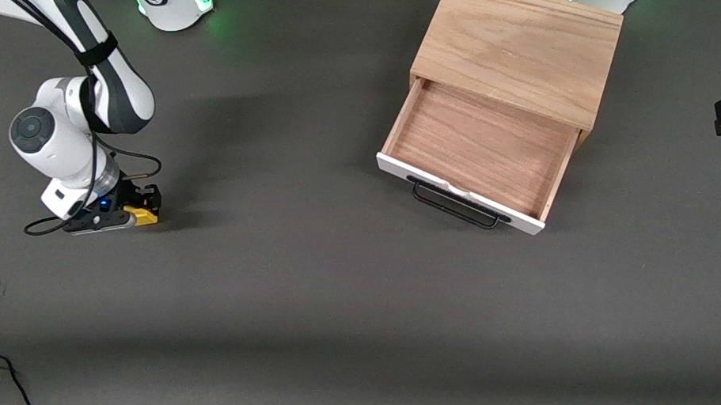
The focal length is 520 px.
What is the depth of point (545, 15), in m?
0.985
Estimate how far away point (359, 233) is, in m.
1.072
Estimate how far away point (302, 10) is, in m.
1.262
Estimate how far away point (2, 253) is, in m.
1.086
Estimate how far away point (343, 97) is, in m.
1.186
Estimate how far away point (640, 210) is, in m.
1.058
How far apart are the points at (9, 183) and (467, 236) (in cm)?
101.1
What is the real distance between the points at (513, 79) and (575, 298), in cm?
44.1
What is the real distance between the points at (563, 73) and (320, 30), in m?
0.585
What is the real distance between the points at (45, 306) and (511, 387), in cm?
92.9
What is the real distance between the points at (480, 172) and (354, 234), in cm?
28.7
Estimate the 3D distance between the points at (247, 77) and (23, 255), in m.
0.607
